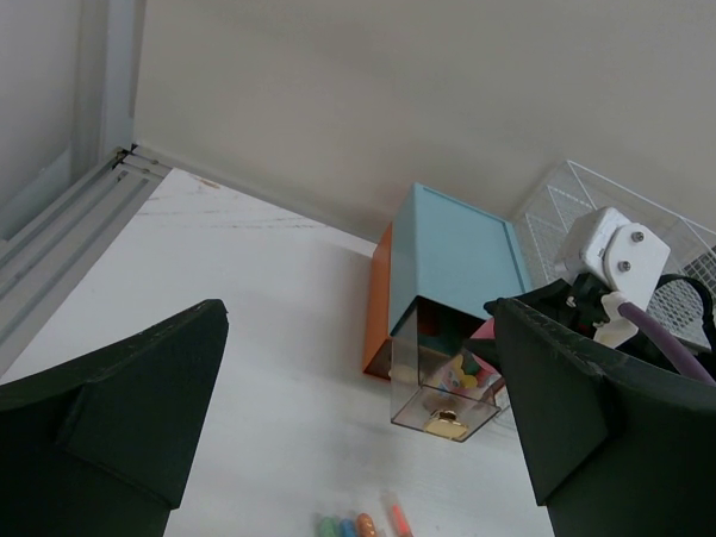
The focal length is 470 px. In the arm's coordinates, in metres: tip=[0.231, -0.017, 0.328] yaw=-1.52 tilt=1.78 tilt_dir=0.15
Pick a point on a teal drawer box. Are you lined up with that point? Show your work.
Teal drawer box: pixel (455, 254)
Where the gripper would land if lowered straight down: below the image
Error right in the image: about 0.185 m
Error up in the image: about 0.335 m
Image right, in the arm's axes = (cos(yaw), sin(yaw)) = (cos(-1.52), sin(-1.52)) = (0.051, -0.999)
Image up, in the arm's axes = (-sin(yaw), cos(yaw)) = (0.999, 0.051)
Move = error right * image right + error up * image up = 0.185 * (0.051, -0.999) + 0.335 * (0.999, 0.051) = (0.344, -0.168) m
Target = tip + move = (0.231, -0.017) + (0.344, -0.168) = (0.575, -0.185) m
Distance to move = sqrt(0.344^2 + (-0.168)^2) = 0.383 m
Lined up (within 0.02 m)? 0.383 >= 0.02, so no
